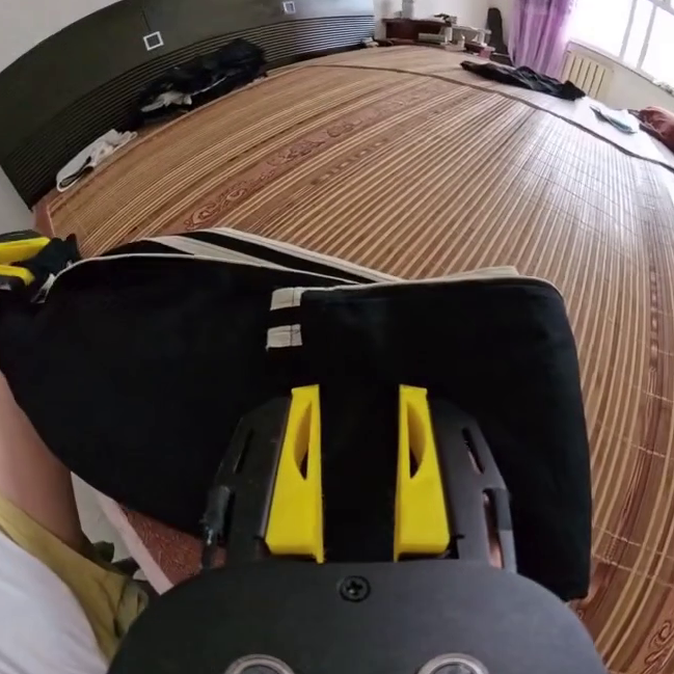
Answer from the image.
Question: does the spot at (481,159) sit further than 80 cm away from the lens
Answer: No

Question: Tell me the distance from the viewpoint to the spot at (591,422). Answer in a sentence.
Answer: The picture puts the spot at (591,422) at a depth of 17.3 cm.

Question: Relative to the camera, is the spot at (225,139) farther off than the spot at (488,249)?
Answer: Yes

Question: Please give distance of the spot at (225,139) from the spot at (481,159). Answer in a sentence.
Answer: As the crow flies, the spot at (225,139) to the spot at (481,159) is 48.8 cm.

